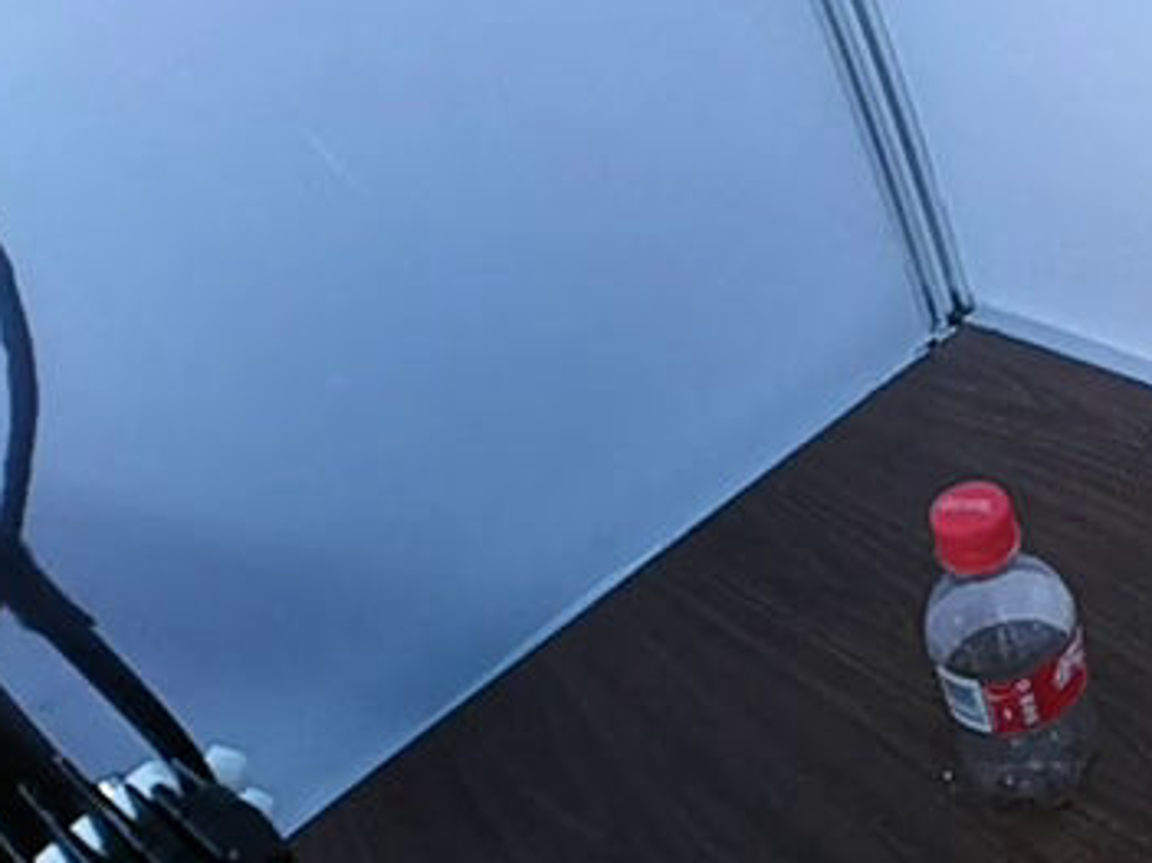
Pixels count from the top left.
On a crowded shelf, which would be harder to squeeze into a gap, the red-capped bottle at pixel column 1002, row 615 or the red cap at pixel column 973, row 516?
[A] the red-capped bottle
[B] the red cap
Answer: [A] the red-capped bottle
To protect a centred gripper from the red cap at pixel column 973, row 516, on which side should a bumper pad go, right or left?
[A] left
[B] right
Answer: [B] right
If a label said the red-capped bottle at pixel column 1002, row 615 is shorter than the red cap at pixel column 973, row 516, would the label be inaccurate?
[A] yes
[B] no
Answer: [A] yes
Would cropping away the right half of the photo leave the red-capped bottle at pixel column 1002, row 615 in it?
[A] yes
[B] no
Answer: [B] no
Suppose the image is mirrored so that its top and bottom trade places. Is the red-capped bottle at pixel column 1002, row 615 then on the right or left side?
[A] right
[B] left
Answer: [A] right
